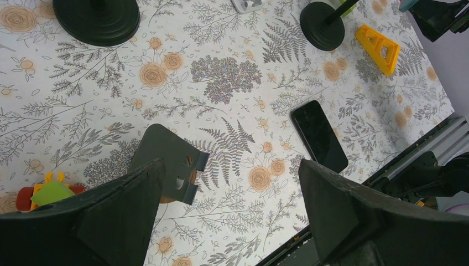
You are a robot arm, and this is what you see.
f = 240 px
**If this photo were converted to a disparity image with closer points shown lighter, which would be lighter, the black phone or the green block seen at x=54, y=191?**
the green block

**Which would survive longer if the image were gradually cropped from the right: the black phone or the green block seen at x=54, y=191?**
the green block

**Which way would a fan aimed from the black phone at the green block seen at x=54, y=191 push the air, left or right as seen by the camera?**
left

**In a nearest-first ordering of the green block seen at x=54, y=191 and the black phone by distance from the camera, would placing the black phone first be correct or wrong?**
wrong

